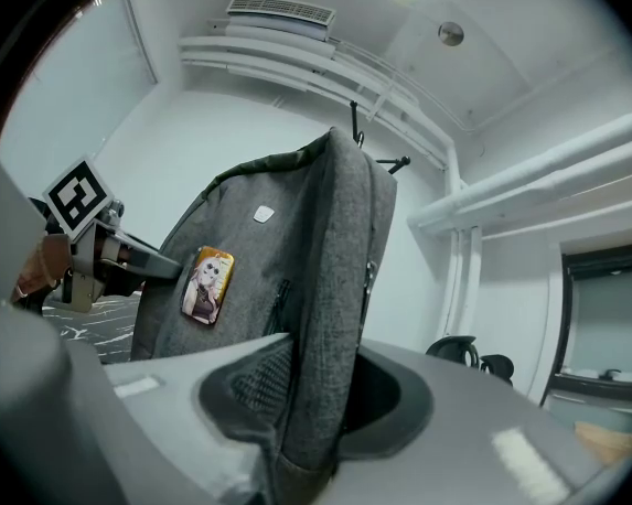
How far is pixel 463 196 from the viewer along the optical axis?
89.1cm

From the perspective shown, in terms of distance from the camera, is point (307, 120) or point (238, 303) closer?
point (238, 303)

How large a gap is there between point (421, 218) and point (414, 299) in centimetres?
72.5

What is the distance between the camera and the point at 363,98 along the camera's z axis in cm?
108.9

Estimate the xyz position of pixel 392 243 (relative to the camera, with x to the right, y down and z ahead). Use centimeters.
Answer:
(65.4, -8.1, 135.1)

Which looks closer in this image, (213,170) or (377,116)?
(213,170)

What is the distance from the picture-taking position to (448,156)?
1.110 metres

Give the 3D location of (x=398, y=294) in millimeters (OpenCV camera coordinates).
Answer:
(699, 361, 1299)

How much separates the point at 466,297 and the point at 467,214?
62.7 cm

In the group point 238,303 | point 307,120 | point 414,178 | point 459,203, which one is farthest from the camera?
point 414,178

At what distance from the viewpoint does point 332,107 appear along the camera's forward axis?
1400mm

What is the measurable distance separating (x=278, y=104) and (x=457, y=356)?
2.217m

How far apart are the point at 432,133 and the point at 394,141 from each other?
0.475 meters

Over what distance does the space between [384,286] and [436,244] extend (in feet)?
2.685

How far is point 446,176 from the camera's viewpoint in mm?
1340

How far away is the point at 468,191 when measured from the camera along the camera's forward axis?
33.64 inches

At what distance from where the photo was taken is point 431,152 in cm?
129.8

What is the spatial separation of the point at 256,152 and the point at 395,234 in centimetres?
134.0

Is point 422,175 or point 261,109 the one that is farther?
point 422,175

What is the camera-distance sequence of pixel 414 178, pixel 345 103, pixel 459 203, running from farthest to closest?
pixel 414 178 > pixel 345 103 > pixel 459 203

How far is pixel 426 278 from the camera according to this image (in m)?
1.408

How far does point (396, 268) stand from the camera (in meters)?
1.327

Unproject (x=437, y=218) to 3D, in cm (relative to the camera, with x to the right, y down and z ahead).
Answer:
(104.4, -29.0, 122.8)
